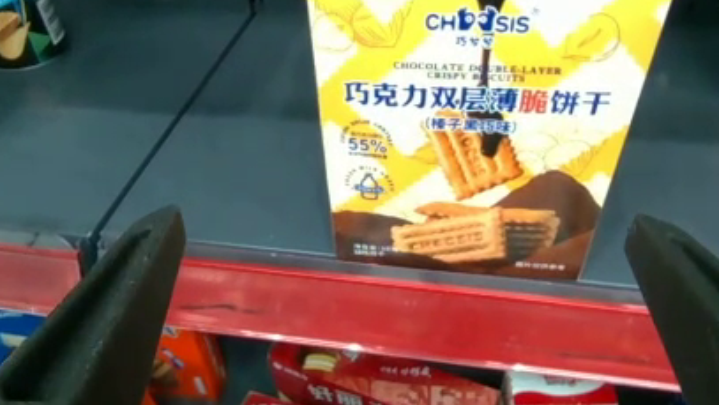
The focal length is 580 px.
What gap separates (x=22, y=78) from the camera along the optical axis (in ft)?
1.445

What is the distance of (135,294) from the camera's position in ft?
0.312

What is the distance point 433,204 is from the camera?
0.236 meters

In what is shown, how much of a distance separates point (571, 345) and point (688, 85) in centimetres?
21.4

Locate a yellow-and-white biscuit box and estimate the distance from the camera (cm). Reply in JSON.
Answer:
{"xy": [491, 96], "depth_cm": 20.1}

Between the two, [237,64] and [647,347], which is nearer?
[647,347]

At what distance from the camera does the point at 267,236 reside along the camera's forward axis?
0.293 metres

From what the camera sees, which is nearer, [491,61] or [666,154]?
[491,61]

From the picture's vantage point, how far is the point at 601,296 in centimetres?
25.2

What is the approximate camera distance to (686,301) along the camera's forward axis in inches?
3.82

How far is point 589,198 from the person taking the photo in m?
0.224

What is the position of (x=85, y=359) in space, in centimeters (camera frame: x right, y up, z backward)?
(-3.9, -2.2, -8.1)

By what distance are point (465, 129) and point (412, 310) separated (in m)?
0.094

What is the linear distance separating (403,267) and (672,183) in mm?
159

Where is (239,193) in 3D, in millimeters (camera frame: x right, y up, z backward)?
(-66, 5, -321)

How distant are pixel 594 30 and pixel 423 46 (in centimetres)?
5.3

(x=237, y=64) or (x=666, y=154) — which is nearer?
(x=666, y=154)

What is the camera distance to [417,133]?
0.704 ft
